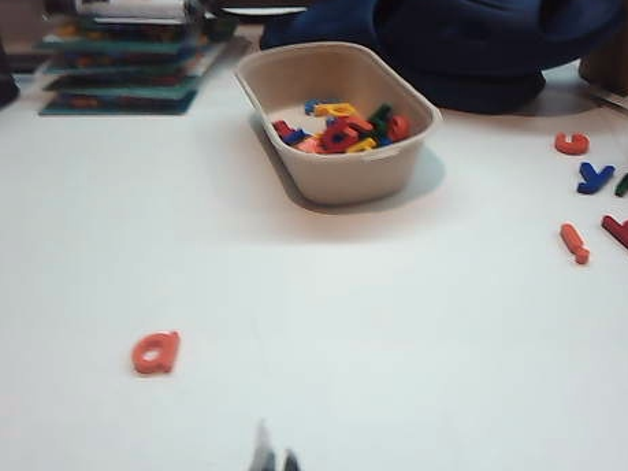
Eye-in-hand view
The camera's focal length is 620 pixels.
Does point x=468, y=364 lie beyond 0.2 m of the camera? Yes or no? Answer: yes
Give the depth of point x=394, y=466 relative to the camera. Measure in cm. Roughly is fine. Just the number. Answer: 26
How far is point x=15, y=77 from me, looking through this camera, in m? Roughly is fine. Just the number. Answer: 0.62
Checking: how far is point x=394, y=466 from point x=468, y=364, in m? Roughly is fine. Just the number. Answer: 0.07
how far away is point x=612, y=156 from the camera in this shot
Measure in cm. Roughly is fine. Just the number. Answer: 45
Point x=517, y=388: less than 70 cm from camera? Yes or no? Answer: yes
